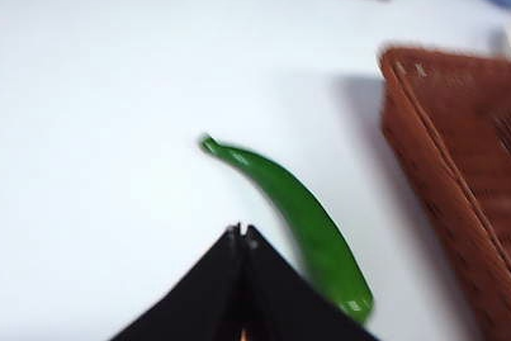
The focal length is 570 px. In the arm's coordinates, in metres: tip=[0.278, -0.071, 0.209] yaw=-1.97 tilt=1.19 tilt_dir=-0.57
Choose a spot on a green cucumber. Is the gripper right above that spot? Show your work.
Green cucumber: pixel (297, 221)
Going straight down, the gripper lands: below the image
Offset right in the image ≈ 0.106 m
Offset up in the image ≈ 0.150 m
Image right, in the arm's axes = (cos(yaw), sin(yaw)) = (cos(-1.97), sin(-1.97)) = (-0.389, -0.921)
Image up, in the arm's axes = (-sin(yaw), cos(yaw)) = (0.921, -0.389)
Move = offset right * image right + offset up * image up = 0.106 * (-0.389, -0.921) + 0.150 * (0.921, -0.389) = (0.097, -0.156) m
Goal = tip + move = (0.278, -0.071) + (0.097, -0.156) = (0.375, -0.227) m
Length of the move = sqrt(0.097^2 + (-0.156)^2) = 0.184 m
Lined up (within 0.02 m)? 0.184 >= 0.02, so no
